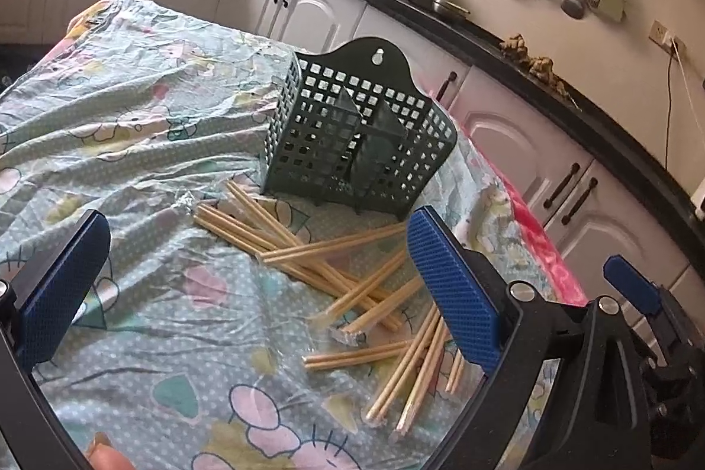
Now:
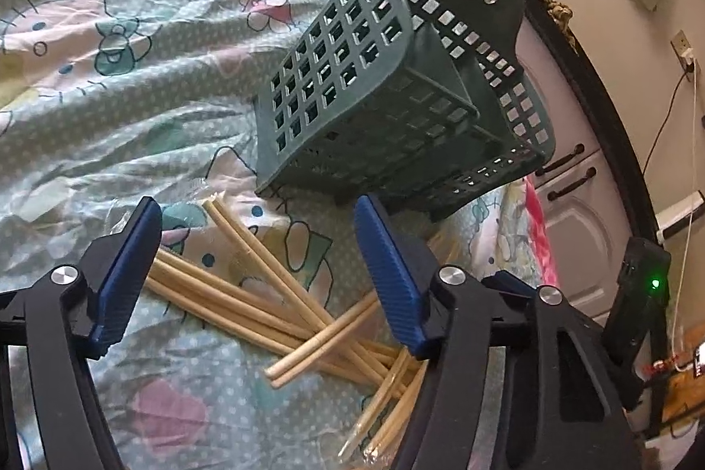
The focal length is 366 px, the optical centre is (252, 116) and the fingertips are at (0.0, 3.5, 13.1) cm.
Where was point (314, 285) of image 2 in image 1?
[297, 235]
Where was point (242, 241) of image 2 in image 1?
[249, 203]
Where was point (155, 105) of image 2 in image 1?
[201, 153]
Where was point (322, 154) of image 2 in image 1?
[287, 163]
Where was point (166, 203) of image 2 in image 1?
[207, 191]
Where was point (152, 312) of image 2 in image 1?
[199, 232]
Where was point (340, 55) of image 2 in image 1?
[286, 112]
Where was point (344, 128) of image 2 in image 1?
[292, 147]
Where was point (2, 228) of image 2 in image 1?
[124, 191]
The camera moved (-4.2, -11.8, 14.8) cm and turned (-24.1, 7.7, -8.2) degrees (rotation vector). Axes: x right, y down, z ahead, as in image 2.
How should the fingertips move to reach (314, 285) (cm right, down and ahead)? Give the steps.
Same point in image 1: (297, 235)
Lens distortion: noticeable, but triangulation still works here
Corrected for the turn = (297, 235) rotated by (24.1, -7.7, 8.2) degrees = (240, 78)
Parallax in y = 78 - 285 = -207 px
Pixels from centre = 78 - 116 = -38 px
Depth = (focal length * move down - pixels from centre * move ahead) / parallax = (366 * (-11.8) - (-38) * 14.8) / (-207) = (-4318.8 - (-562.4)) / (-207) = -3756.4 / (-207) = 18.1 cm
Right of the camera ~ 3.3 cm
Down from the camera ~ 9.1 cm
Offset = (right, down, depth) - fingertips = (3.3, 9.1, 18.1) - (0.0, 3.5, 13.1) = (3.3, 5.6, 5.0) cm
Between the fingers? no
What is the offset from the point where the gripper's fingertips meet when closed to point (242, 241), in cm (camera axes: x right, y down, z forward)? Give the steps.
Same point in image 1: (249, 203)
Lens distortion: small
Corrected for the turn = (249, 203) rotated by (24.1, -7.7, 8.2) degrees = (198, 42)
Parallax in y = 42 - 241 = -199 px
Pixels from centre = 42 - 116 = -74 px
Depth = (focal length * move down - pixels from centre * move ahead) / parallax = (366 * (-11.8) - (-74) * 14.8) / (-199) = (-4318.8 - (-1095.2)) / (-199) = -3223.6 / (-199) = 16.2 cm
Right of the camera ~ -0.5 cm
Down from the camera ~ 5.8 cm
Offset = (right, down, depth) - fingertips = (-0.5, 5.8, 16.2) - (0.0, 3.5, 13.1) = (-0.5, 2.3, 3.1) cm
Between the fingers? no
